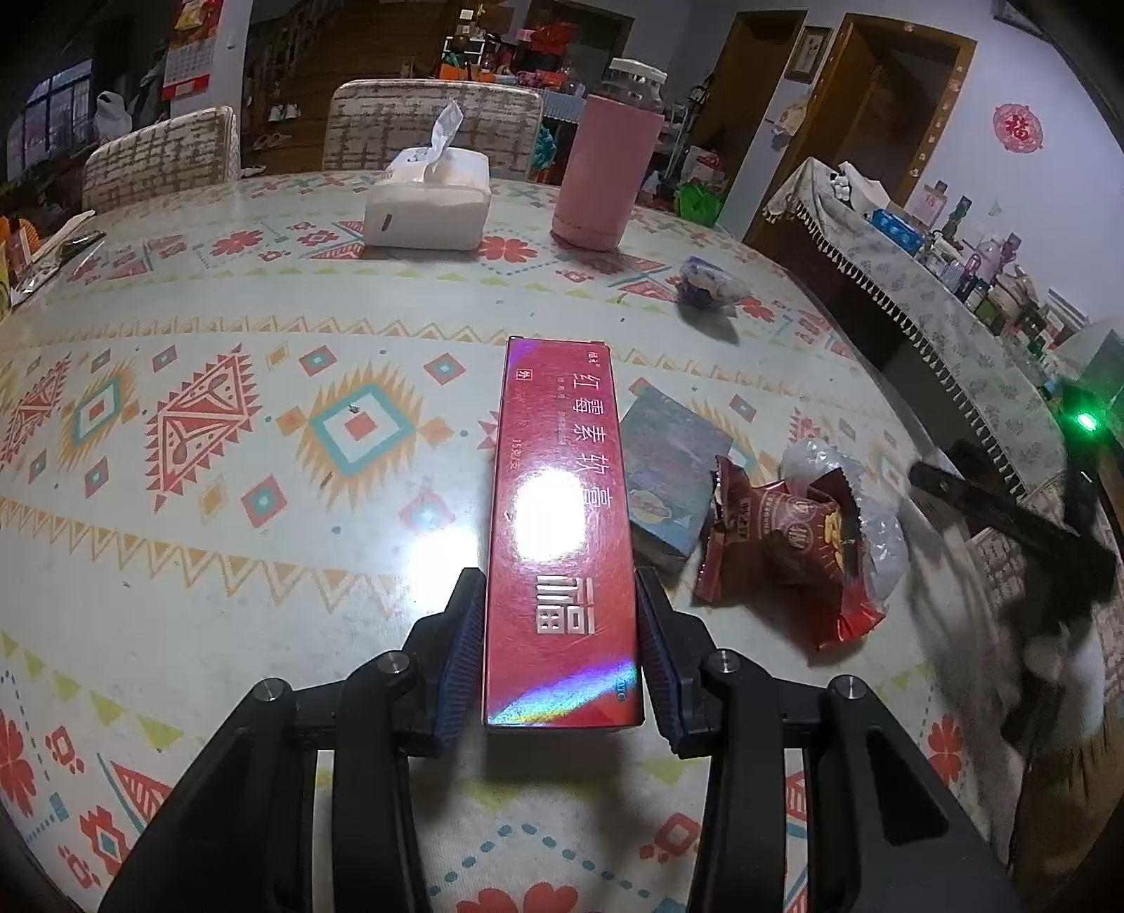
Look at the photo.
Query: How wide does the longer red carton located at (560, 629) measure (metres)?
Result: 0.039
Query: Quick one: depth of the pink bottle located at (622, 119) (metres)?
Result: 0.264
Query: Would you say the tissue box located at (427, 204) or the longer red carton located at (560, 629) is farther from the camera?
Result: tissue box
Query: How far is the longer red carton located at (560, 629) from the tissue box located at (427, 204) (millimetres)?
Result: 300
